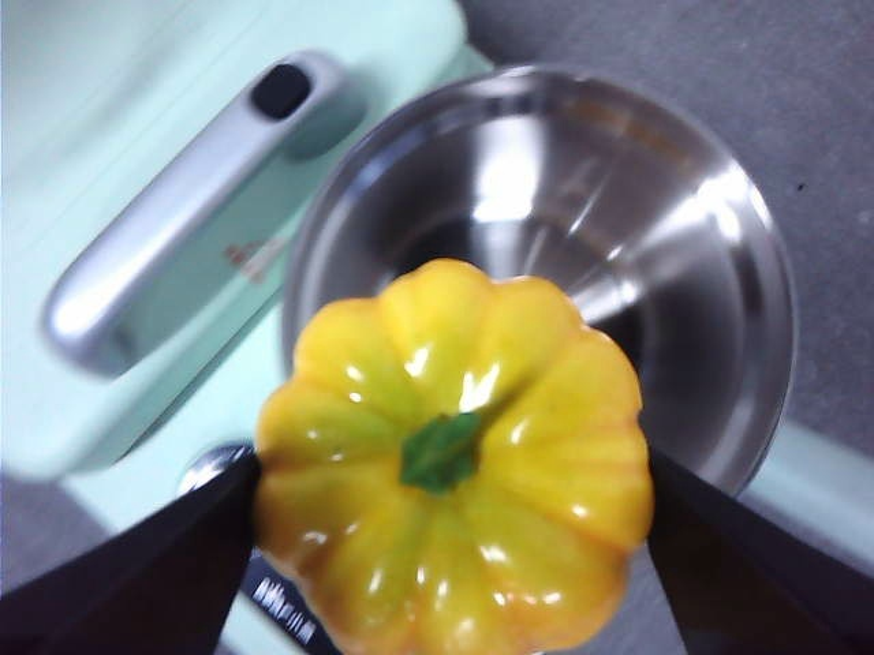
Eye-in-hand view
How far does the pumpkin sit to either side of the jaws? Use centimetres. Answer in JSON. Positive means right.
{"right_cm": 0.1}
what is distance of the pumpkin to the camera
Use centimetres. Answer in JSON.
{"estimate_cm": 10.8}
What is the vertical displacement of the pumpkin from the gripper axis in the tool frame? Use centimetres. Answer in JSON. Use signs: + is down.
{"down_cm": -0.9}
